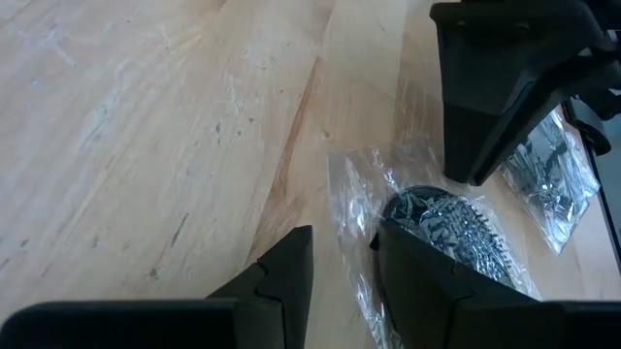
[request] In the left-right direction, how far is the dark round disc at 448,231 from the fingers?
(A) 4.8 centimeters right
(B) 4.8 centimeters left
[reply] A
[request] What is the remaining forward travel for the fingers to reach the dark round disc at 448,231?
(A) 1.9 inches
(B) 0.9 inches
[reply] B
